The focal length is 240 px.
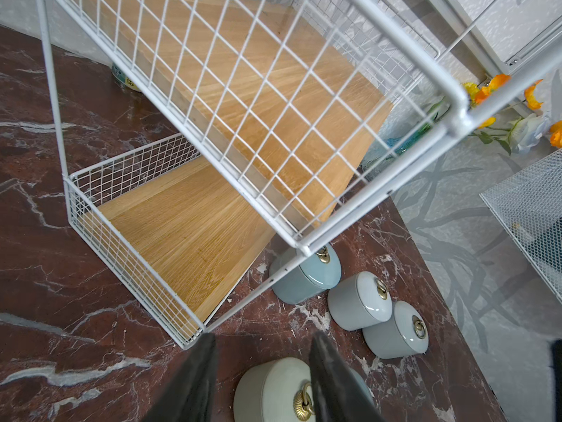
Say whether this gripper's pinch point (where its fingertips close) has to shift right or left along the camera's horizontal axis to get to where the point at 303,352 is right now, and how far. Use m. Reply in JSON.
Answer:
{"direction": "right", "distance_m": 0.039}

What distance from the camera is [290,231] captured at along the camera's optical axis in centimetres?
11.6

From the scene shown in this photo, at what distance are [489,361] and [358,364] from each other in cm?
49.8

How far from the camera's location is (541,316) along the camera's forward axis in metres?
0.60

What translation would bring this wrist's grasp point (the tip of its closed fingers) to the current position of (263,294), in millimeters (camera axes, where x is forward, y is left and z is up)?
(273, 22, -72)

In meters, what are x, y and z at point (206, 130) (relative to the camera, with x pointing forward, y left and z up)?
(0.111, 0.036, 0.036)

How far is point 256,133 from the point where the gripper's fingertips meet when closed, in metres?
0.10

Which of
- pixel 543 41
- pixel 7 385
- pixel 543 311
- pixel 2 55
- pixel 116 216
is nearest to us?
pixel 7 385

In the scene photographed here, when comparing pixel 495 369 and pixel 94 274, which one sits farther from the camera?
pixel 495 369

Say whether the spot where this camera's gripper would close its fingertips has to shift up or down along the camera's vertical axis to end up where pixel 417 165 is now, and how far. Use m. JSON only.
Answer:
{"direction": "up", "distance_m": 0.064}

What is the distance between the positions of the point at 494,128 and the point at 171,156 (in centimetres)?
78.3

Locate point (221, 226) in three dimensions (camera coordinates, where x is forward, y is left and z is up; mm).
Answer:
(373, 97, -24)

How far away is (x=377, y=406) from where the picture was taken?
383mm

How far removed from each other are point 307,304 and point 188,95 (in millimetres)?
368

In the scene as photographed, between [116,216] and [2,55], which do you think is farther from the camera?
[2,55]

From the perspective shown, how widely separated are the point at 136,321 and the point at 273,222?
9.51 inches

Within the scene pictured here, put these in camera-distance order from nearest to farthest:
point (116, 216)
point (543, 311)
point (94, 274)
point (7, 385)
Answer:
point (7, 385) < point (94, 274) < point (116, 216) < point (543, 311)

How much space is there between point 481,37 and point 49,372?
0.92 m

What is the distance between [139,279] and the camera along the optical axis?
250mm

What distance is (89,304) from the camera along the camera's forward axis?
0.787ft

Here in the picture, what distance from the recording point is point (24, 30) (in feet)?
1.21

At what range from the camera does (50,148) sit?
0.967 feet

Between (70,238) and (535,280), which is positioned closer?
(70,238)

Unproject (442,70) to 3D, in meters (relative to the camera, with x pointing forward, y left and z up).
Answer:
(0.067, -0.043, 0.035)

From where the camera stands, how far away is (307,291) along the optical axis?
0.34 metres

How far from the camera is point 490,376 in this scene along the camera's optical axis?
64.9 centimetres

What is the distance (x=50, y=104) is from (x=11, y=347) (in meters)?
0.31
